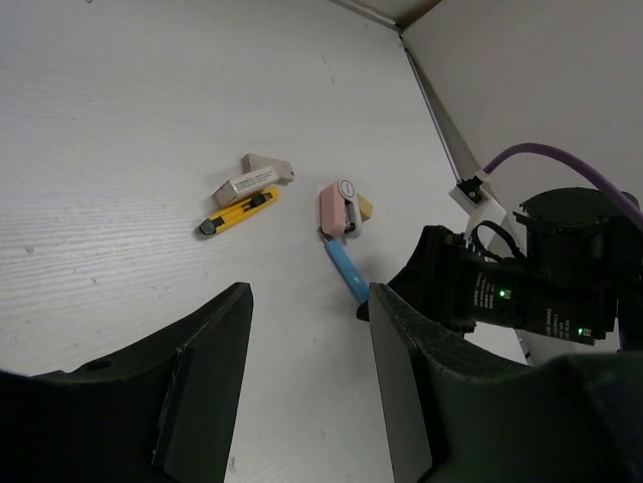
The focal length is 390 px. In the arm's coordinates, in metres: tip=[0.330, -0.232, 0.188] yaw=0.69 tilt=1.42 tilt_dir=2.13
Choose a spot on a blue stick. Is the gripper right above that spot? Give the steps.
Blue stick: at (347, 266)
Going straight down, the gripper lands at: (147, 361)
Offset right in the image ≈ 0.182 m
Offset up in the image ≈ 0.122 m
Image right, in the arm's axes = (cos(yaw), sin(yaw)) = (cos(0.69), sin(0.69)) = (0.771, 0.637)
Image up, in the arm's axes = (-sin(yaw), cos(yaw)) = (-0.637, 0.771)
Move = offset right × image right + offset up × image up = 0.182 × (0.771, 0.637) + 0.122 × (-0.637, 0.771) = (0.063, 0.210) m
Target = tip + move = (0.330, -0.232) + (0.063, 0.210) = (0.393, -0.022) m
Distance to move = √(0.063² + 0.210²) = 0.219 m
Lined up (within 0.02 m)? 0.219 ≥ 0.02, so no
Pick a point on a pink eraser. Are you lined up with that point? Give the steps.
Pink eraser: at (331, 210)
Going straight down, the gripper lands at: (147, 361)
Offset right in the image ≈ 0.150 m
Offset up in the image ≈ 0.172 m
Image right, in the arm's axes = (cos(yaw), sin(yaw)) = (cos(0.69), sin(0.69)) = (0.771, 0.637)
Image up, in the arm's axes = (-sin(yaw), cos(yaw)) = (-0.637, 0.771)
Move = offset right × image right + offset up × image up = 0.150 × (0.771, 0.637) + 0.172 × (-0.637, 0.771) = (0.006, 0.228) m
Target = tip + move = (0.330, -0.232) + (0.006, 0.228) = (0.336, -0.004) m
Distance to move = √(0.006² + 0.228²) = 0.228 m
Lined up (within 0.02 m)? 0.228 ≥ 0.02, so no
